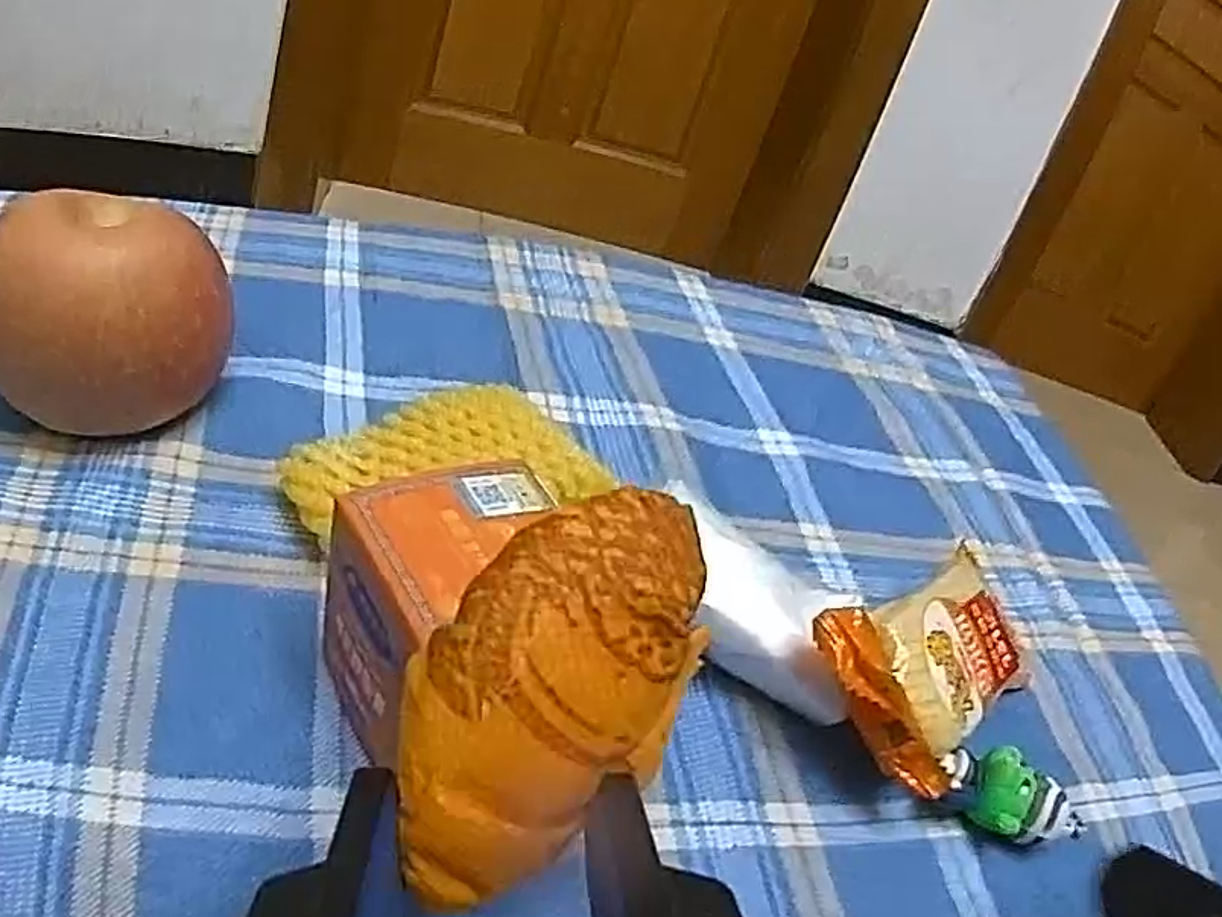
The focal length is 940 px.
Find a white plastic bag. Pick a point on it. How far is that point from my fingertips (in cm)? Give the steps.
Where the fingertips would meet: at (504, 805), depth: about 13.1 cm
White plastic bag: at (762, 619), depth: about 21.4 cm
Forward = object depth - fingertip depth = 21.4 - 13.1 = 8.3 cm
Right of the fingertips: about 6.0 cm
Down from the fingertips: about -2.1 cm
Total distance = sqrt(forward^2 + right^2 + down^2) = sqrt(8.3^2 + 6.0^2 + (-2.1)^2) = 10.5 cm
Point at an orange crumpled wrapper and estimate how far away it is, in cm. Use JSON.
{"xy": [549, 680], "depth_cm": 11.6}
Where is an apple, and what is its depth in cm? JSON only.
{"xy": [101, 315], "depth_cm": 21.1}
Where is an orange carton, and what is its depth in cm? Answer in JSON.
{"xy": [420, 589], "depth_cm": 16.6}
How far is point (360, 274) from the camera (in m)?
0.338
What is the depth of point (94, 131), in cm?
135.0
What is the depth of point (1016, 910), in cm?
20.3
